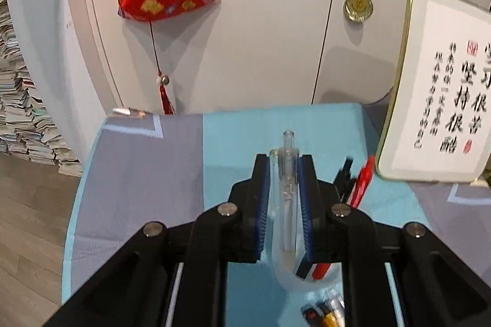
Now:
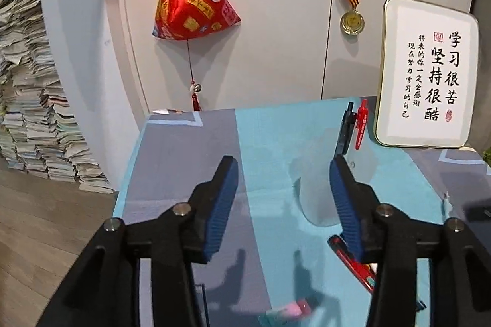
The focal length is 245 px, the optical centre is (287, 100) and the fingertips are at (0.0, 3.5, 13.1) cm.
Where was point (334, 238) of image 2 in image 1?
[310, 312]
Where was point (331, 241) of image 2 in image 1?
[307, 314]
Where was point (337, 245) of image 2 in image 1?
[313, 320]
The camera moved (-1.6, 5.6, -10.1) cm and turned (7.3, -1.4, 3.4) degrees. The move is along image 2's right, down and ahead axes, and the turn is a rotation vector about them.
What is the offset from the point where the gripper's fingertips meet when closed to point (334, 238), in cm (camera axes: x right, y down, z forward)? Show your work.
Same point in image 1: (310, 312)
Lens distortion: too large to triangulate
Depth by eye ≈ 23.0 cm
Right of the camera ≈ 5.1 cm
Down from the camera ≈ 14.8 cm
Offset = (right, down, depth) - fingertips = (5.1, 14.8, 23.0) - (0.0, 3.5, 13.1) = (5.1, 11.3, 9.9) cm
Would the fingertips close on that exact spot? no
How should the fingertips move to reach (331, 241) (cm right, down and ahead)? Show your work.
Same point in image 1: (307, 314)
Lens distortion: too large to triangulate
Depth by eye ≈ 22.9 cm
Right of the camera ≈ 4.8 cm
Down from the camera ≈ 15.1 cm
Offset = (right, down, depth) - fingertips = (4.8, 15.1, 22.9) - (0.0, 3.5, 13.1) = (4.8, 11.6, 9.8) cm
Would the fingertips close on that exact spot? no
